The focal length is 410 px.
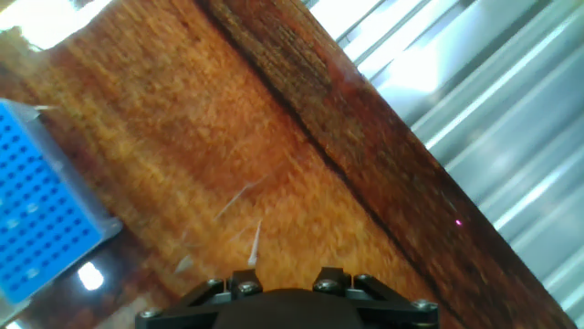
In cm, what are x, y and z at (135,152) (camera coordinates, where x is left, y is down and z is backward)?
(12.2, -0.7, -31.7)

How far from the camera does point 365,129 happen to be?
313 mm

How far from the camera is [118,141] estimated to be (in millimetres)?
317

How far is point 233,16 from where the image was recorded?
31.4 centimetres

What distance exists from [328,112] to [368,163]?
4.8 cm

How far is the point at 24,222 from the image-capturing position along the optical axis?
28.5cm

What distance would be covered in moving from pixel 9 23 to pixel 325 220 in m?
0.29

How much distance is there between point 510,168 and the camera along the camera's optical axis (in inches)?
12.33

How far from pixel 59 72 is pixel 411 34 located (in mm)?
270

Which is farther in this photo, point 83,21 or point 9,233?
point 83,21

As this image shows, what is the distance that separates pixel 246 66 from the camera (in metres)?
0.32

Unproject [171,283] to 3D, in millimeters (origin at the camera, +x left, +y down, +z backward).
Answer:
(95, 94, -318)

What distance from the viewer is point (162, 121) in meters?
0.32

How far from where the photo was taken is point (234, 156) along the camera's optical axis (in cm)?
31.5

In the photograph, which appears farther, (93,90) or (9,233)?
(93,90)

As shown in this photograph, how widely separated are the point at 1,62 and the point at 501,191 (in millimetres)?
395

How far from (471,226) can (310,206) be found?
0.12 metres

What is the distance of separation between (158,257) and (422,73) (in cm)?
24.6

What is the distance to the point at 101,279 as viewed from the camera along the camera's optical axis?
1.046ft

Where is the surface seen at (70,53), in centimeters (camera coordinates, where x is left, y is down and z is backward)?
(17.1, -8.2, -31.7)
